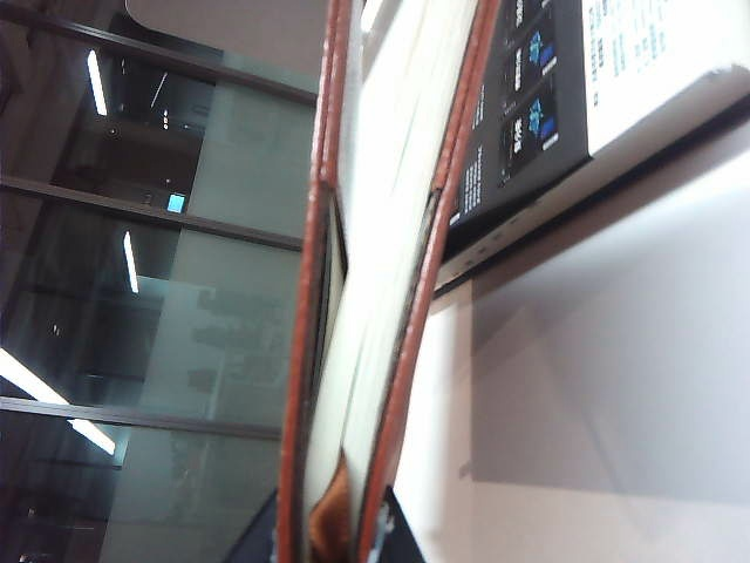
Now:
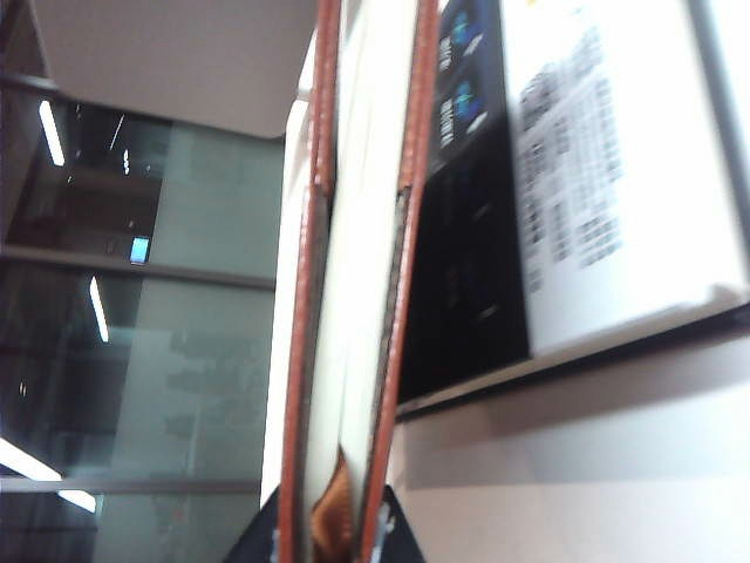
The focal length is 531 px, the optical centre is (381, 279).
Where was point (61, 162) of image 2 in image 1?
[105, 113]
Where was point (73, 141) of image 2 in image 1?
[117, 94]
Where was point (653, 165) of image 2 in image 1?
out of view
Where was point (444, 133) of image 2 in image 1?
[517, 14]
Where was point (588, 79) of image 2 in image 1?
out of view
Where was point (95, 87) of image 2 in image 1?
[164, 19]
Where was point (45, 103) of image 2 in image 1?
[92, 54]
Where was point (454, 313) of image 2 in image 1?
[516, 157]
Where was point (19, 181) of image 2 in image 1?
[64, 130]
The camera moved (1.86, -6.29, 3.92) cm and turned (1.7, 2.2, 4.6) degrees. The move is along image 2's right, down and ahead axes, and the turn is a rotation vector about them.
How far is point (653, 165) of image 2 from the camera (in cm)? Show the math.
Match in image 1: out of view, so can't triangulate
Depth: about 11.8 cm
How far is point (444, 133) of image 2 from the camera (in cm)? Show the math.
Match in image 1: (517, 14)
Lens distortion: small
Corrected for the turn = (517, 14) rotated by (-1.7, -2.2, -4.6) degrees = (473, 26)
Shift in y = 26 - 133 = -107 px
Pixels from centre = 26 - 279 = -253 px
Depth = (focal length * move down - pixels from centre * move ahead) / shift = (531 * (-6.29) - (-253) * 3.92) / (-107) = (-3339.99 - (-991.76)) / (-107) = -2348.23 / (-107) = 21.9 cm
